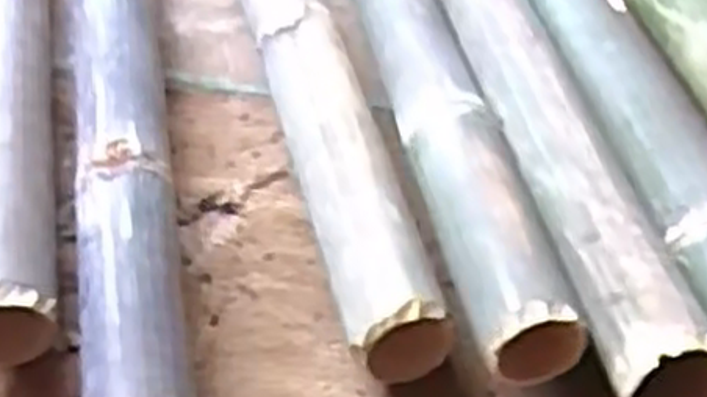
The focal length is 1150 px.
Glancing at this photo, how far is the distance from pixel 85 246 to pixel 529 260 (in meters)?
0.274

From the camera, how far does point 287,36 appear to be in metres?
0.829

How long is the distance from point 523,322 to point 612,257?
6.4 centimetres

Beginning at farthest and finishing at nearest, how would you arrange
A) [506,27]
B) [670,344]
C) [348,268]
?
[506,27]
[348,268]
[670,344]

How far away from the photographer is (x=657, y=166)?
28.69 inches

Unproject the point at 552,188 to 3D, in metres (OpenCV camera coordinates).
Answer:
(0.122, -0.006, 0.707)

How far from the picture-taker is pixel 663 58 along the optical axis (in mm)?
855

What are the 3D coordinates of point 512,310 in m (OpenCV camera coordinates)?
(0.087, 0.061, 0.634)

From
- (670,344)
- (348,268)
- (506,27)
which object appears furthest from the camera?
(506,27)

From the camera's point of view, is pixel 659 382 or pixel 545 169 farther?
pixel 545 169

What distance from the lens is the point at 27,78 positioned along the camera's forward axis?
32.40 inches

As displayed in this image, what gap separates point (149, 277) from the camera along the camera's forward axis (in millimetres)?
694

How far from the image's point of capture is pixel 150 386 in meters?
0.643

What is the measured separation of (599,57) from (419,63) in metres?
0.139

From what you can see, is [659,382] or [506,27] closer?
[659,382]

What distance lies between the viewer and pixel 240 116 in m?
0.882

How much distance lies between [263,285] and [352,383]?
0.325 ft

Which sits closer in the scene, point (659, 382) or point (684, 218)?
point (659, 382)

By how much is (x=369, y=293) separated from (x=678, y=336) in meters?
0.173

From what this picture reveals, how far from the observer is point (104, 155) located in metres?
0.771

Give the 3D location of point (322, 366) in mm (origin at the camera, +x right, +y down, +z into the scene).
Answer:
(-19, 104, 723)

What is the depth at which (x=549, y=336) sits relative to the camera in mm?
638

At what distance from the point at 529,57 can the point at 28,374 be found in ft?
1.249
